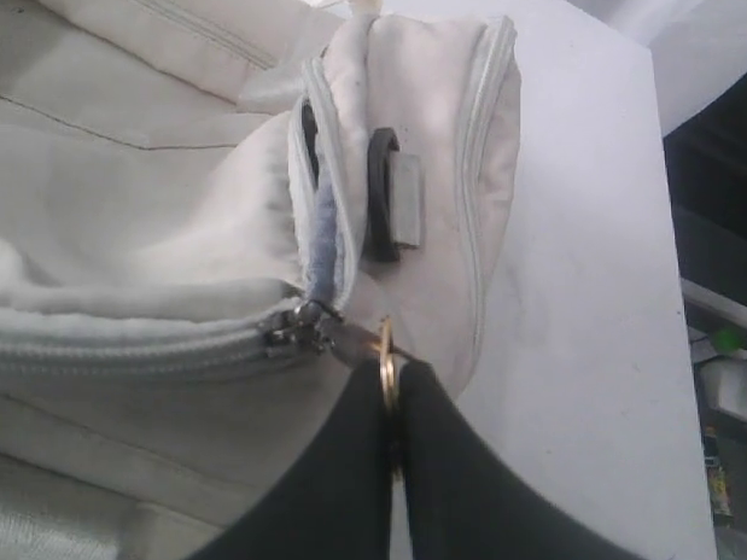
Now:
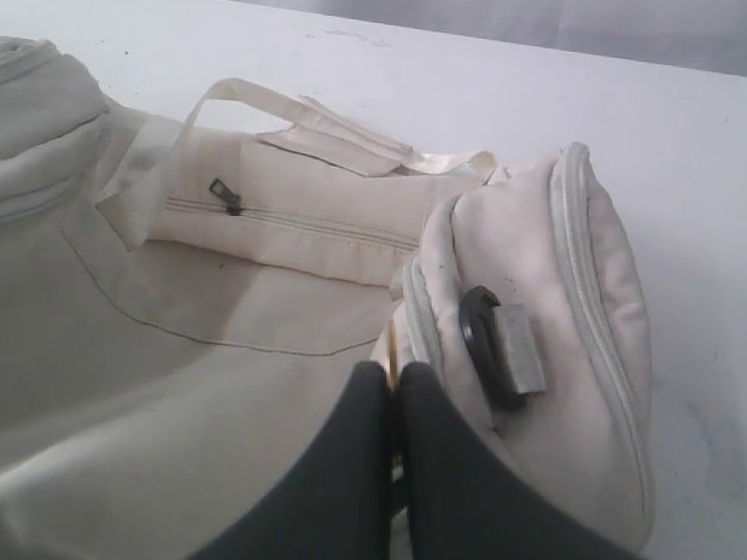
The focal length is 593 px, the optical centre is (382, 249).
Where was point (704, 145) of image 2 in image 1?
[572, 70]
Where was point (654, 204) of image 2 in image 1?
[527, 107]
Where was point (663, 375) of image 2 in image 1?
[513, 252]
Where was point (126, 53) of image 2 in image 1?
out of view
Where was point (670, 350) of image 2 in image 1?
[521, 233]
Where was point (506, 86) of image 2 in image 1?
out of view
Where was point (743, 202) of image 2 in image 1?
[595, 126]
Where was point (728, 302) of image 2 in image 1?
[571, 204]
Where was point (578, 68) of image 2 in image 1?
out of view
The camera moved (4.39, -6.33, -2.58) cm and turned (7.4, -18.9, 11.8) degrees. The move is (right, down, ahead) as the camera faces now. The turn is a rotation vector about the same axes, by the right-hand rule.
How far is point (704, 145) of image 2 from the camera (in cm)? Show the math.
In image 1: (572, 70)
Lens distortion: small
With the camera's turn undone = (572, 70) rotated by (-7.4, 18.9, -11.8) degrees = (767, 67)
Shift in y = 67 - 145 = -78 px
Pixels from centre = 67 - 249 = -182 px
Depth = (focal length * move down - pixels from centre * move ahead) / shift = (593 * (-6.33) - (-182) * (-2.58)) / (-78) = (-3753.69 - 469.56) / (-78) = -4223.25 / (-78) = 54.1 cm
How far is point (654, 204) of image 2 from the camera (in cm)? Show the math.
In image 1: (527, 107)
Lens distortion: small
With the camera's turn undone = (527, 107) rotated by (-7.4, 18.9, -11.8) degrees = (722, 121)
Shift in y = 121 - 204 = -83 px
Pixels from centre = 121 - 249 = -128 px
Depth = (focal length * move down - pixels from centre * move ahead) / shift = (593 * (-6.33) - (-128) * (-2.58)) / (-83) = (-3753.69 - 330.24) / (-83) = -4083.93 / (-83) = 49.2 cm
